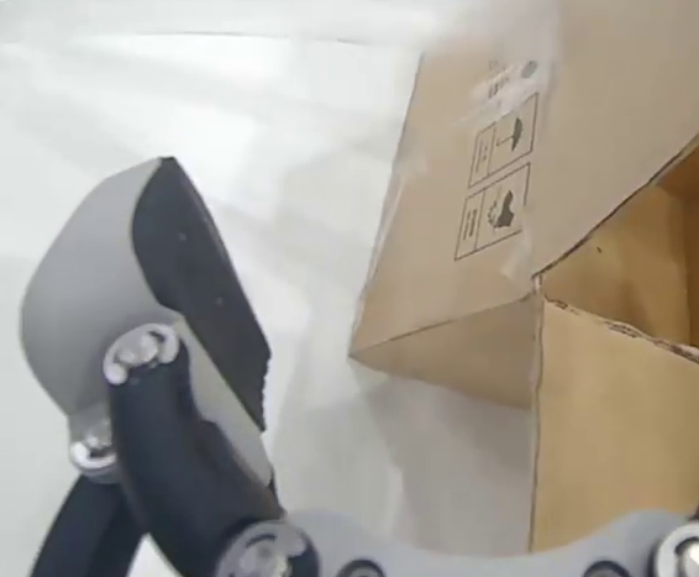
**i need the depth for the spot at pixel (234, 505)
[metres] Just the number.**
0.077

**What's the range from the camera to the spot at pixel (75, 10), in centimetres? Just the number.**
32.7

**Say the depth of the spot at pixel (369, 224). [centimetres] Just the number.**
37.2

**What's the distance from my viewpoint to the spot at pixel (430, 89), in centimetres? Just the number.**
37.5

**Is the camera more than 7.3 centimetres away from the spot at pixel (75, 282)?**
yes

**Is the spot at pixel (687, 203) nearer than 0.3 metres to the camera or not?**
no

